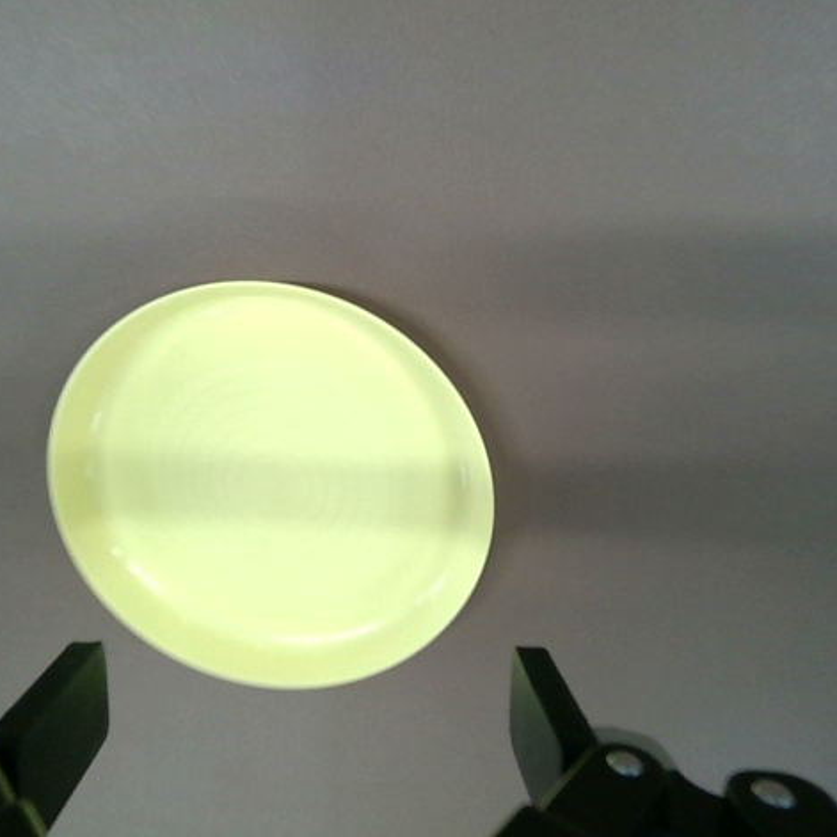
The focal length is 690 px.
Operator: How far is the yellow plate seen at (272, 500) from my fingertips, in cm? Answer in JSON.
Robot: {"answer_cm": 13.9}
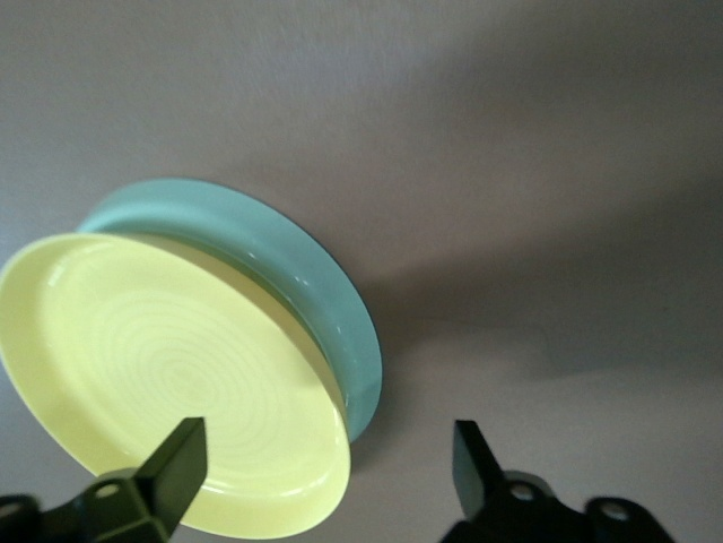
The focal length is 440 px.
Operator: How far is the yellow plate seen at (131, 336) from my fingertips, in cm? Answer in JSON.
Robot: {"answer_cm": 12.5}
